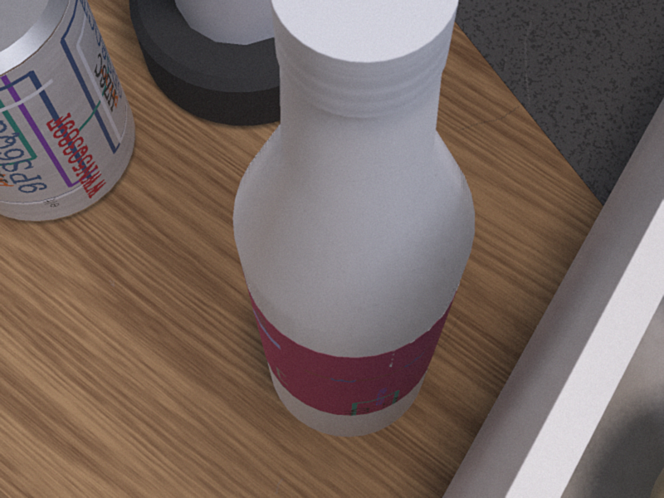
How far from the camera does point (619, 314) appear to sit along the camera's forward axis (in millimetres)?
139

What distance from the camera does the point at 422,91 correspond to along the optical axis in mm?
157

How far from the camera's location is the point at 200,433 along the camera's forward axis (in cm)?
35.3

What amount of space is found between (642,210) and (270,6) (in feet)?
0.711

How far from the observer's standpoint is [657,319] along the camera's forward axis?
14.35 inches

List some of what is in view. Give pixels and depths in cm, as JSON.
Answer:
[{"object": "bottle", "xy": [354, 211], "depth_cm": 19.2}]

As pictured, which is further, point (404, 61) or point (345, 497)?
point (345, 497)

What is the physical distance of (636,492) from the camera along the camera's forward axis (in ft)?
1.118

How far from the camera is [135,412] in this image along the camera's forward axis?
0.356 metres

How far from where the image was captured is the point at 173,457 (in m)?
0.349

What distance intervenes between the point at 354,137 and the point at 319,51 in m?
0.025

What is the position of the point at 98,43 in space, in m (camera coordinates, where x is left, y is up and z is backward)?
(0.082, 0.072, -0.333)

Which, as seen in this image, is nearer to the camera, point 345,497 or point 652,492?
point 652,492

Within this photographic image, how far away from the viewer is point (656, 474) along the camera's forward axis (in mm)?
343

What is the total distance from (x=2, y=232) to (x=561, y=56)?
0.247 meters

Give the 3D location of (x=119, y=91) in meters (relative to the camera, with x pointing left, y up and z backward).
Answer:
(0.082, 0.061, -0.367)

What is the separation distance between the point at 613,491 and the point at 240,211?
0.635 ft

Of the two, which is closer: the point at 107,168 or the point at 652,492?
the point at 652,492
